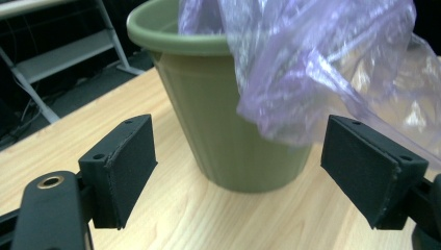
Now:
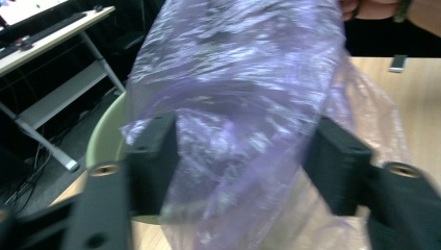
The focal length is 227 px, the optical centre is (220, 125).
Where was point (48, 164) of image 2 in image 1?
[35, 121]
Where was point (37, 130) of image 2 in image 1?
[32, 85]
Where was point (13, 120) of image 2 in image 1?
[9, 68]
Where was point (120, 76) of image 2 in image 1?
[126, 51]
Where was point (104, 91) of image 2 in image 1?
[107, 62]
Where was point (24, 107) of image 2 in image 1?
[23, 58]
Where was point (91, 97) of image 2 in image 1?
[92, 65]
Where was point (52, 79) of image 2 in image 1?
[57, 38]
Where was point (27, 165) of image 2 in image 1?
[16, 117]
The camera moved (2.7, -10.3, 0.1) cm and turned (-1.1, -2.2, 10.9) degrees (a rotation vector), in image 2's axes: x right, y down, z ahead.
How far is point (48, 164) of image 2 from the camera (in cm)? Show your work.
In image 1: (35, 121)
Lens distortion: small
Corrected for the turn = (35, 121) rotated by (1.1, 2.2, -10.9) degrees = (51, 150)
Shift in y = 150 - 164 = -14 px
Pixels from centre = 150 - 125 = 25 px
Depth = (focal length × move down - pixels from centre × move ahead) / shift = (227 × (-10.3) - 25 × 0.1) / (-14) = (-2338.1 - 2.5) / (-14) = -2340.6 / (-14) = 167.2 cm
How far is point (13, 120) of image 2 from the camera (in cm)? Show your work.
In image 1: (9, 68)
Lens distortion: small
Corrected for the turn = (9, 68) rotated by (1.1, 2.2, -10.9) degrees = (17, 104)
Shift in y = 104 - 120 = -16 px
Pixels from centre = 104 - 125 = -21 px
Depth = (focal length × move down - pixels from centre × move ahead) / shift = (227 × (-10.3) - (-21) × 0.1) / (-16) = (-2338.1 - (-2.1)) / (-16) = -2336 / (-16) = 146.0 cm
